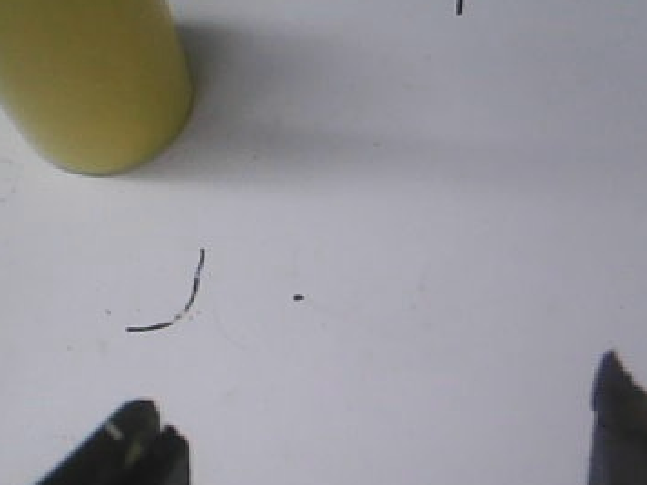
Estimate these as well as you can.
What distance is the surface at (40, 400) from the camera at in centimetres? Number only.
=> 29.2
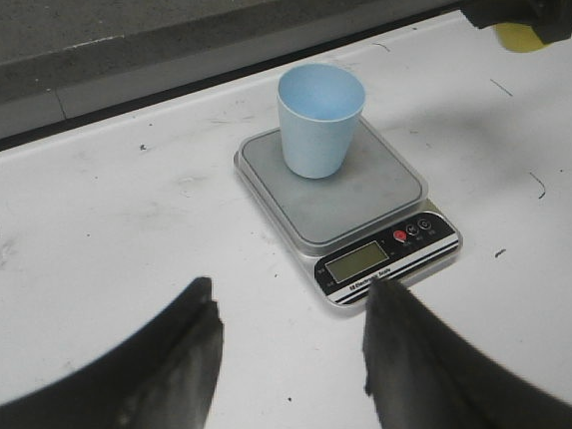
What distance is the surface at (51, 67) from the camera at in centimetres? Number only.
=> 47.0
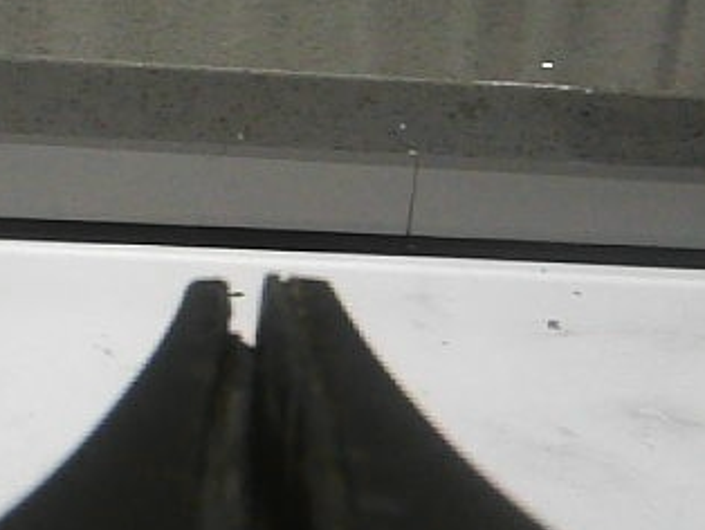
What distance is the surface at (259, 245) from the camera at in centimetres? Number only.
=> 56.6
